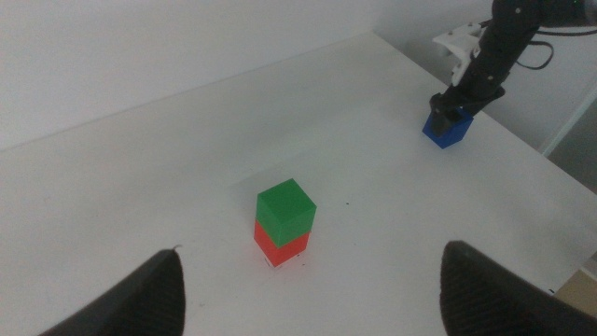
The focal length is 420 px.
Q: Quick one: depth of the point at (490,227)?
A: 23.7 inches
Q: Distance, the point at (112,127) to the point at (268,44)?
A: 12.6 inches
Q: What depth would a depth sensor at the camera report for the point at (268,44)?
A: 31.6 inches
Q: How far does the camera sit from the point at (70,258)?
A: 20.4 inches
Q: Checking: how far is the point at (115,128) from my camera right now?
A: 26.2 inches
